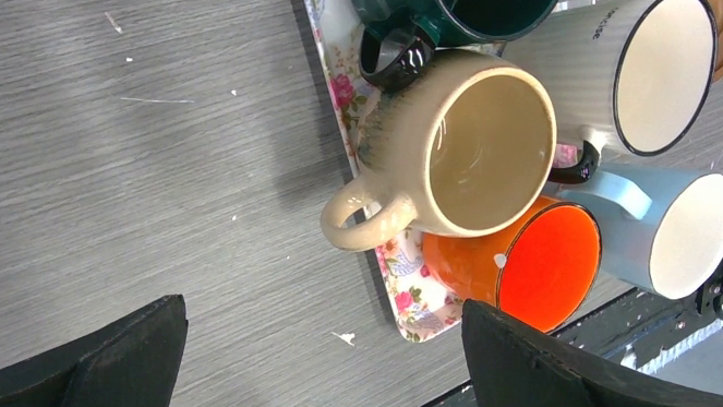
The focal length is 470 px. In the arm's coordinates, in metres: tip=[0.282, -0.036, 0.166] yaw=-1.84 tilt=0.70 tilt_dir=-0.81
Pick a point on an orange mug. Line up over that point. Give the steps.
Orange mug: at (525, 268)
Where the gripper would land: (223, 213)
Error right in the image ≈ 0.158 m
Error up in the image ≈ -0.031 m
Image right, in the arm's axes = (cos(yaw), sin(yaw)) = (cos(-1.84), sin(-1.84)) = (-0.266, -0.964)
Image up, in the arm's axes = (-sin(yaw), cos(yaw)) = (0.964, -0.266)
Move = error right · image right + error up · image up = 0.158 · (-0.266, -0.964) + (-0.031) · (0.964, -0.266) = (-0.072, -0.144) m
Target = tip + move = (0.282, -0.036) + (-0.072, -0.144) = (0.210, -0.180) m
Length of the move = √((-0.072)² + (-0.144)²) = 0.161 m
Lined up before moving (within 0.02 m)? 0.161 ≥ 0.02, so no
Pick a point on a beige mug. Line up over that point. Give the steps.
Beige mug: at (457, 134)
Where the gripper would land: (223, 213)
Error right in the image ≈ 0.140 m
Error up in the image ≈ 0.045 m
Image right, in the arm's axes = (cos(yaw), sin(yaw)) = (cos(-1.84), sin(-1.84)) = (-0.266, -0.964)
Image up, in the arm's axes = (-sin(yaw), cos(yaw)) = (0.964, -0.266)
Move = error right · image right + error up · image up = 0.140 · (-0.266, -0.964) + 0.045 · (0.964, -0.266) = (0.006, -0.147) m
Target = tip + move = (0.282, -0.036) + (0.006, -0.147) = (0.288, -0.183) m
Length of the move = √(0.006² + (-0.147)²) = 0.147 m
Lined up before moving (within 0.02 m)? 0.147 ≥ 0.02, so no
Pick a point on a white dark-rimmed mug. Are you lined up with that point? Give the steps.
White dark-rimmed mug: at (617, 55)
Where the gripper would land: (223, 213)
Error right in the image ≈ 0.189 m
Error up in the image ≈ 0.087 m
Image right, in the arm's axes = (cos(yaw), sin(yaw)) = (cos(-1.84), sin(-1.84)) = (-0.266, -0.964)
Image up, in the arm's axes = (-sin(yaw), cos(yaw)) = (0.964, -0.266)
Move = error right · image right + error up · image up = 0.189 · (-0.266, -0.964) + 0.087 · (0.964, -0.266) = (0.034, -0.205) m
Target = tip + move = (0.282, -0.036) + (0.034, -0.205) = (0.316, -0.241) m
Length of the move = √(0.034² + (-0.205)²) = 0.208 m
Lined up (within 0.02 m)? 0.208 ≥ 0.02, so no
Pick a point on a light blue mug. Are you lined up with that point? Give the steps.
Light blue mug: at (662, 208)
Where the gripper would land: (223, 213)
Error right in the image ≈ 0.236 m
Error up in the image ≈ 0.004 m
Image right, in the arm's axes = (cos(yaw), sin(yaw)) = (cos(-1.84), sin(-1.84)) = (-0.266, -0.964)
Image up, in the arm's axes = (-sin(yaw), cos(yaw)) = (0.964, -0.266)
Move = error right · image right + error up · image up = 0.236 · (-0.266, -0.964) + 0.004 · (0.964, -0.266) = (-0.059, -0.229) m
Target = tip + move = (0.282, -0.036) + (-0.059, -0.229) = (0.223, -0.265) m
Length of the move = √((-0.059)² + (-0.229)²) = 0.236 m
Lined up (within 0.02 m)? 0.236 ≥ 0.02, so no
